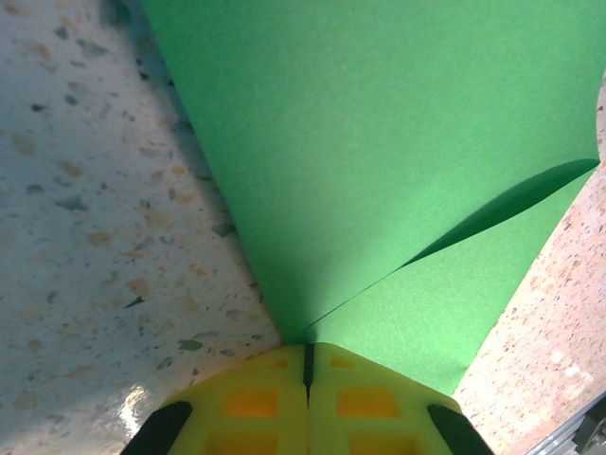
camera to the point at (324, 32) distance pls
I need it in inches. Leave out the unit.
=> 2.2
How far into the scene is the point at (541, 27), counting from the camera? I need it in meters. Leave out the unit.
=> 0.076
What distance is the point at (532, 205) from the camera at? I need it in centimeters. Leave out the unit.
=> 10.7
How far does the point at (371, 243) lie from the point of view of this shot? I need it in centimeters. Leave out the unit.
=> 8.4
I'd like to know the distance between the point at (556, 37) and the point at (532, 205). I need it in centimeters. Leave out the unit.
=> 4.6
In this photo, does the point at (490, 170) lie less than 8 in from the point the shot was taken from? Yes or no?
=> yes
